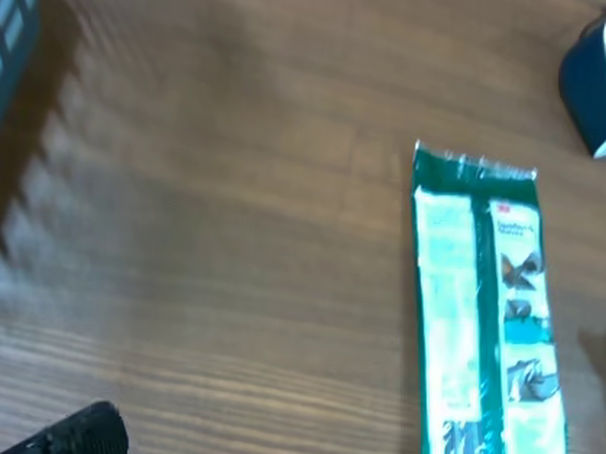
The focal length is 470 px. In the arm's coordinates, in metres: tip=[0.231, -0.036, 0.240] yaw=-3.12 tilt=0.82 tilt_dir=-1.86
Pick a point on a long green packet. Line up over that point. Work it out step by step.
Long green packet: at (492, 412)
Going straight down, the gripper lands at: (254, 418)
Error right in the image ≈ 0.181 m
Error up in the image ≈ 0.005 m
Image right, in the arm's axes = (cos(yaw), sin(yaw)) = (cos(-3.12), sin(-3.12)) = (-1.000, -0.022)
Image up, in the arm's axes = (-sin(yaw), cos(yaw)) = (0.022, -1.000)
Move = error right * image right + error up * image up = 0.181 * (-1.000, -0.022) + 0.005 * (0.022, -1.000) = (-0.181, -0.009) m
Goal = tip + move = (0.231, -0.036) + (-0.181, -0.009) = (0.050, -0.045) m
Length of the move = sqrt((-0.181)^2 + (-0.009)^2) = 0.181 m
Lined up to begin with (within 0.02 m)? 0.181 >= 0.02, so no
